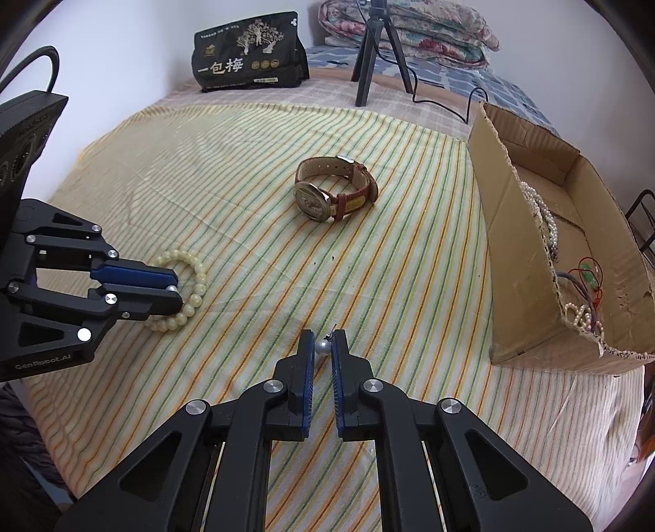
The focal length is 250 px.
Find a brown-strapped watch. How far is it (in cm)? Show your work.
Location: (315, 202)
Edge pixels: (295, 191), (377, 185)
Apparent size = sqrt((377 - 295)^2 + (191 - 185)^2) = 82 px
Real size ≈ 5.8 cm
Distance = focal length * real size / apparent size = 250 * 5.8 / 82 = 17.7 cm
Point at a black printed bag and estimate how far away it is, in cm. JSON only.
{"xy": [249, 63], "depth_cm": 32.3}
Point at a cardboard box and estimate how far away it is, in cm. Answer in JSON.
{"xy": [510, 150], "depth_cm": 20.9}
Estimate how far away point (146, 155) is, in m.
0.247
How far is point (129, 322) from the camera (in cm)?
13.4
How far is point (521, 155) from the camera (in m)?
0.205
